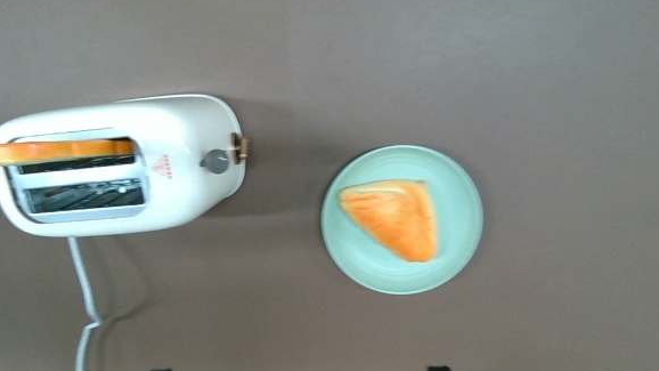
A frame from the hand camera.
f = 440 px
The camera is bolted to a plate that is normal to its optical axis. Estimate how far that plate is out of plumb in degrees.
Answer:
76
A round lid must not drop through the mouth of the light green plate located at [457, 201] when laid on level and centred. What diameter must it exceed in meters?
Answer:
0.189
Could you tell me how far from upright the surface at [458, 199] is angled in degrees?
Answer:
82
